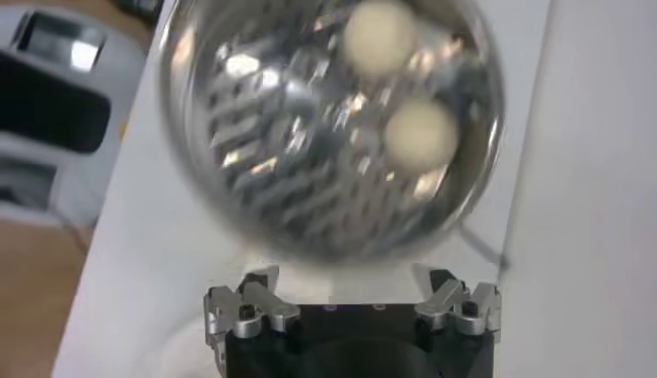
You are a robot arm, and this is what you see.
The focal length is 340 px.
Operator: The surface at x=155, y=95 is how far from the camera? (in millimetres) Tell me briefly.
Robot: Roughly 456 mm from the viewpoint.
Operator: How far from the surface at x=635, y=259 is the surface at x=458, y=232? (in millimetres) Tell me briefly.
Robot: Best guess: 354 mm.
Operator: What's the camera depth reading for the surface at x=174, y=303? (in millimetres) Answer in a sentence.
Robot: It's roughly 444 mm from the lens.
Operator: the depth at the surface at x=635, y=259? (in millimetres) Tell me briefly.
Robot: Estimated at 598 mm.
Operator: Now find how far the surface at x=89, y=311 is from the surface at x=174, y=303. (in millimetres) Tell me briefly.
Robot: Around 101 mm, point to point.
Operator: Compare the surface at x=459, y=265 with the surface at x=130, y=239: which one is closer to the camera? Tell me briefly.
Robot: Going with the surface at x=130, y=239.
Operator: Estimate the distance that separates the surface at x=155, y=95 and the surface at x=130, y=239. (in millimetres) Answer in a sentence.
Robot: The distance is about 196 mm.
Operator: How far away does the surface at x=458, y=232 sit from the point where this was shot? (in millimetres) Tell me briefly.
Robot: Looks like 534 mm.
